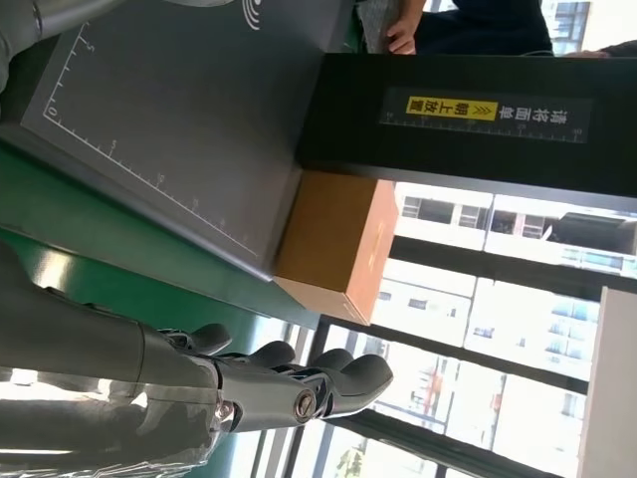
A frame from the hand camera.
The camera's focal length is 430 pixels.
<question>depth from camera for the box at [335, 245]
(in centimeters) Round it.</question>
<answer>53</answer>
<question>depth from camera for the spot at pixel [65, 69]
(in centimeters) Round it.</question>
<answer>21</answer>
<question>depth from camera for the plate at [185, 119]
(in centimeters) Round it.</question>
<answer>31</answer>
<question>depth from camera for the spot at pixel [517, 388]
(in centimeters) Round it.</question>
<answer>277</answer>
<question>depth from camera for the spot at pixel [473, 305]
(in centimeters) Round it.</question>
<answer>302</answer>
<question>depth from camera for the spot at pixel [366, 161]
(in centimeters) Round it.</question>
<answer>48</answer>
